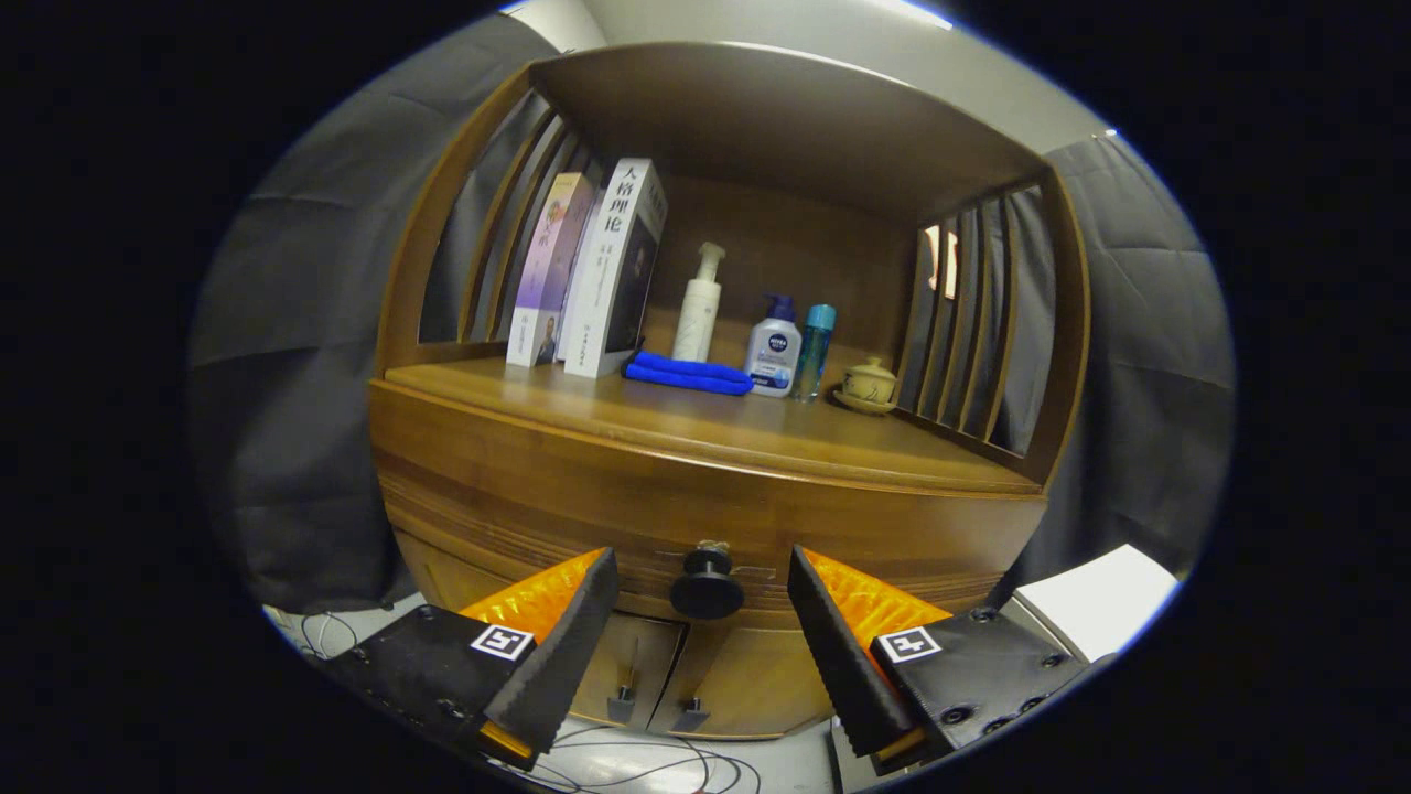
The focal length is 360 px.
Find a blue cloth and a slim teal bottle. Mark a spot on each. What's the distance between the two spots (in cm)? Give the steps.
Blue cloth: pixel (654, 367), depth: about 36.3 cm
Slim teal bottle: pixel (820, 321), depth: about 42.7 cm
Difference in the image plane: about 21.0 cm
Depth difference = 42.7 - 36.3 = 6.4 cm
Total distance = sqrt(difference in the image plane^2 + depth difference^2) = sqrt(21.0^2 + 6.4^2) = 22.0 cm
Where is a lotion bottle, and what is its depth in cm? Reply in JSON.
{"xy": [702, 290], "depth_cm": 41.2}
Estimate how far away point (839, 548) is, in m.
0.194
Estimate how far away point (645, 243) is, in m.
0.364
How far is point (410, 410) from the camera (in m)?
0.179
